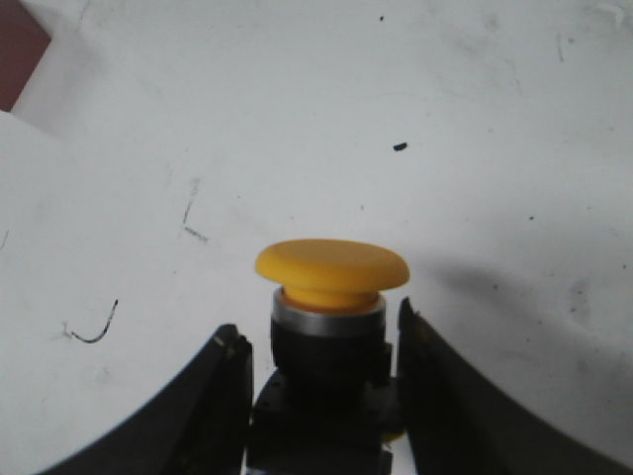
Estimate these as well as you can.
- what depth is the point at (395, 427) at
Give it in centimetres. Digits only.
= 10.8
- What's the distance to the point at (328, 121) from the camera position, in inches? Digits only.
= 9.1
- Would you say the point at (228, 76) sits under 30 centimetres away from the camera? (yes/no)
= Yes
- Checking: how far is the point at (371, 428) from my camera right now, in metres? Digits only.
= 0.101
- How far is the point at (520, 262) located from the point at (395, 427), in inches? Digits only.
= 4.2
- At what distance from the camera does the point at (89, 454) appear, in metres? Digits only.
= 0.067
